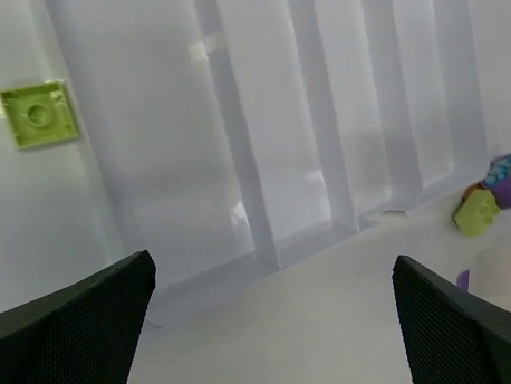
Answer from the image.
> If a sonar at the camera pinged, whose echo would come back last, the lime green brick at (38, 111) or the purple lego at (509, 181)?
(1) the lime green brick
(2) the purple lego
(2)
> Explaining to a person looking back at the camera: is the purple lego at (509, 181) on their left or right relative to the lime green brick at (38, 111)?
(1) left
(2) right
(1)
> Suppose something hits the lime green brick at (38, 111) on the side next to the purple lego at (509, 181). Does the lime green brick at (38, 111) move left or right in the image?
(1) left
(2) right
(1)
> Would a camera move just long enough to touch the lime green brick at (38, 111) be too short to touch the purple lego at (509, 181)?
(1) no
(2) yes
(2)
